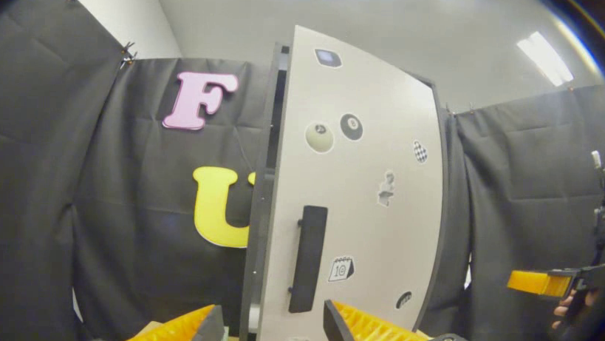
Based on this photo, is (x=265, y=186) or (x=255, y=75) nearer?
(x=265, y=186)

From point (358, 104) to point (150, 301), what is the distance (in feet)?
3.657

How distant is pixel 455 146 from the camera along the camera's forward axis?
1455mm

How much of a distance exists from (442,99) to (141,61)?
7.306ft

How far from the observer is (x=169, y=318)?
0.715 m

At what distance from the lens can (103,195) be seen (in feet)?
2.518

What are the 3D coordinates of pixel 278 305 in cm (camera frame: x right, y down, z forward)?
(-2.5, 19.4, 25.3)

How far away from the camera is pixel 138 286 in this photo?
715 mm

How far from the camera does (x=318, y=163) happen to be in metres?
0.306

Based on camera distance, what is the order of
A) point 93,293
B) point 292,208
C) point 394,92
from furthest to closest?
point 93,293 > point 394,92 > point 292,208

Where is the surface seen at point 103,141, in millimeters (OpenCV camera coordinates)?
(-937, -184, 823)

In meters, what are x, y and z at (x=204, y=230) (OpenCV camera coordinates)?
(-0.382, 0.267, 0.846)

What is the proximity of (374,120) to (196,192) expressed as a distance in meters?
0.782

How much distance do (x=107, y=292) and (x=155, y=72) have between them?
4.273 feet

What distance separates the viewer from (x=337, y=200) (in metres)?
0.314

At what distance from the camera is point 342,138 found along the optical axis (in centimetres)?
33.2

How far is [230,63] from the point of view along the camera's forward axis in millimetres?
1118

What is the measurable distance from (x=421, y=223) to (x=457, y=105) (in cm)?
178.3

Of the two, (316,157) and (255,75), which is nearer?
(316,157)

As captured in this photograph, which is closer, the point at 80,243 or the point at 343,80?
the point at 343,80

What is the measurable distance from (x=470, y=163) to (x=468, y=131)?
30.1 cm

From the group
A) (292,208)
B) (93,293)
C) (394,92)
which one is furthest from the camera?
(93,293)

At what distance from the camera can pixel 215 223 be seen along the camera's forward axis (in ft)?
2.830
